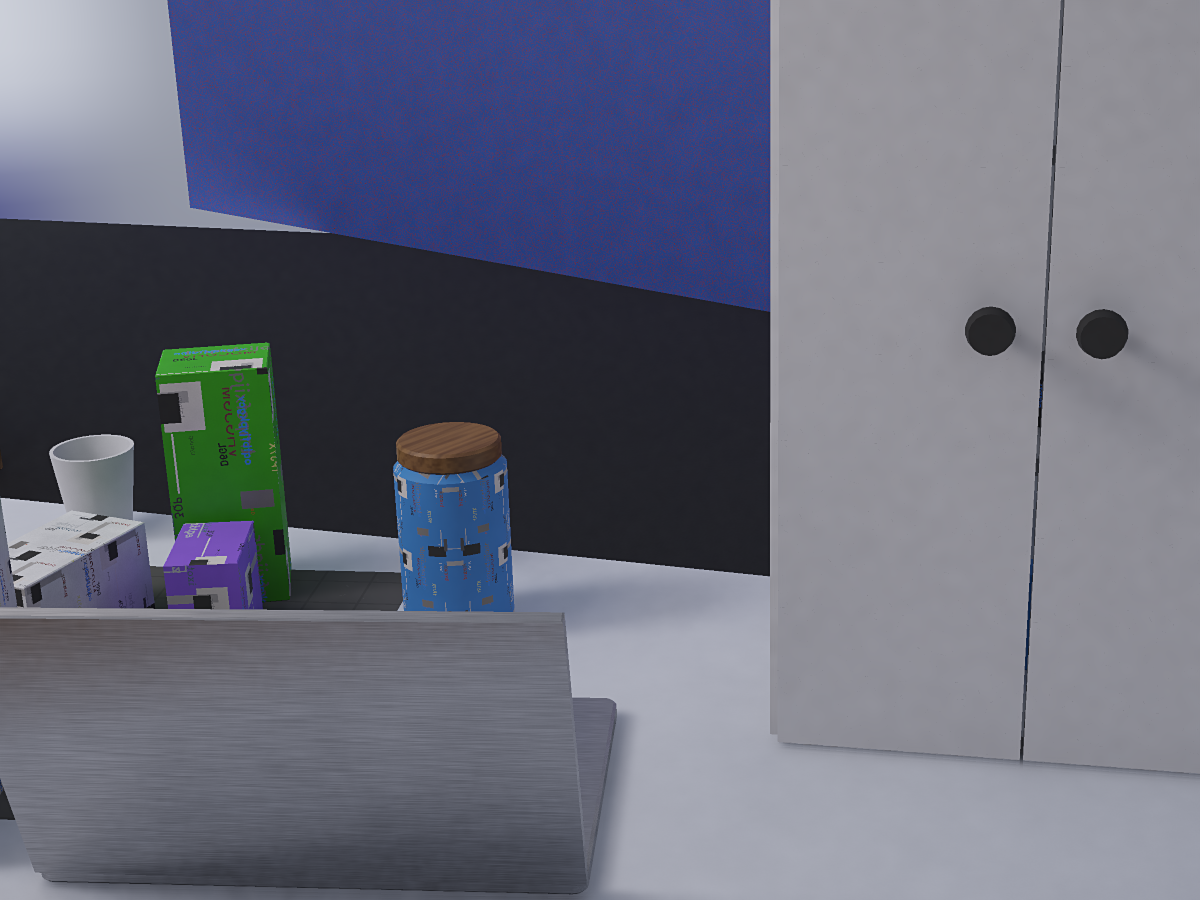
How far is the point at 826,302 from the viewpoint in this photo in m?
1.017

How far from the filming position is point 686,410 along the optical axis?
13.806ft

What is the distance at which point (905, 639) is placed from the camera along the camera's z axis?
107.7cm

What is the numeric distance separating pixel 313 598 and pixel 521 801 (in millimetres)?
470

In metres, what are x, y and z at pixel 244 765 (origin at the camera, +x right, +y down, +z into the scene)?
(-0.187, 0.166, 0.928)

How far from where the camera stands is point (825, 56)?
0.971 metres

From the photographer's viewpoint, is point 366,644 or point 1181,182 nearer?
point 366,644

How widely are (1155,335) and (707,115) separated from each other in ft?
13.428

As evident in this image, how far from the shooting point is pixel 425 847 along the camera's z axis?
0.956 metres

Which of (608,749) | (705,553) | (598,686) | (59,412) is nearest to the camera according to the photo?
(608,749)

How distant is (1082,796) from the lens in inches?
41.36

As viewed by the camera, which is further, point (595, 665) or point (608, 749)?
point (595, 665)

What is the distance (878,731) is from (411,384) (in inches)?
135.95

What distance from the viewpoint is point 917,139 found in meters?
0.975

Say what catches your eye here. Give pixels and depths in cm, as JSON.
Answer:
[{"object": "jar", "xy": [453, 519], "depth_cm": 123.5}, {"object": "laptop", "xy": [301, 748], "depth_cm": 91.7}]

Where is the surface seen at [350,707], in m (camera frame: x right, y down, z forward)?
(-0.126, 0.131, 0.896)

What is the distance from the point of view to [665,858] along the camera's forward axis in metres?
1.002

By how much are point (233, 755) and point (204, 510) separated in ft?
1.398
